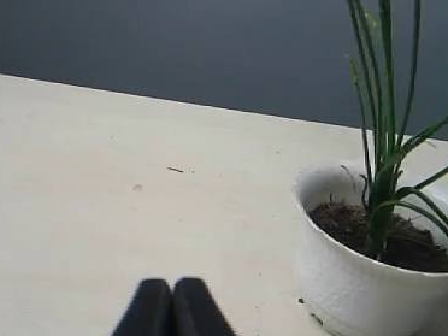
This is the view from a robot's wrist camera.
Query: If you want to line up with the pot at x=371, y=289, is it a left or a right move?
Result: right
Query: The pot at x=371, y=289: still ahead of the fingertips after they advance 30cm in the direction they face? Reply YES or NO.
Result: NO
